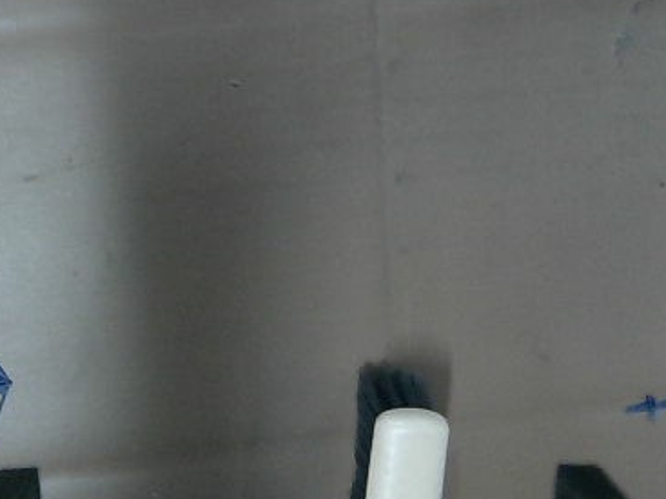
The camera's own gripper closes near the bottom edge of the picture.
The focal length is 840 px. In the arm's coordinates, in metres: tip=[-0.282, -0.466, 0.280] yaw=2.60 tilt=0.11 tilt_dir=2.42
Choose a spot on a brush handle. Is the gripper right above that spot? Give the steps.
Brush handle: pixel (409, 445)
Spot straight below the gripper: (206, 217)
Gap right in the picture ≈ 0.095 m
Gap up in the picture ≈ -0.110 m
Picture right, in the arm's axes = (cos(yaw), sin(yaw)) = (cos(2.60), sin(2.60)) = (-0.857, 0.516)
Picture up, in the arm's axes = (-sin(yaw), cos(yaw)) = (-0.516, -0.857)
Move = gap right × picture right + gap up × picture up = 0.095 × (-0.857, 0.516) + (-0.110) × (-0.516, -0.857) = (-0.025, 0.143) m
New position = tip + move = (-0.282, -0.466) + (-0.025, 0.143) = (-0.307, -0.323) m
Length of the move = √((-0.025)² + 0.143²) = 0.145 m
Lined up (within 0.02 m)? 0.145 ≥ 0.02, so no
